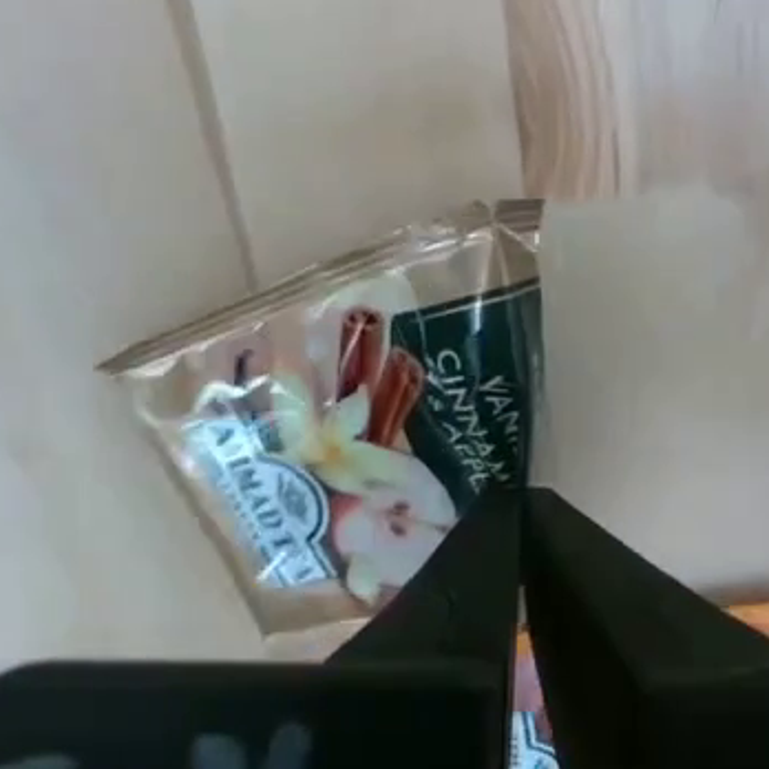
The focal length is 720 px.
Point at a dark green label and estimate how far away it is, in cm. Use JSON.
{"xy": [473, 336], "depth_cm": 11.1}
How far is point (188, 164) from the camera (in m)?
0.112
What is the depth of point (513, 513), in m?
0.096
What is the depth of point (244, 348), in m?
0.116
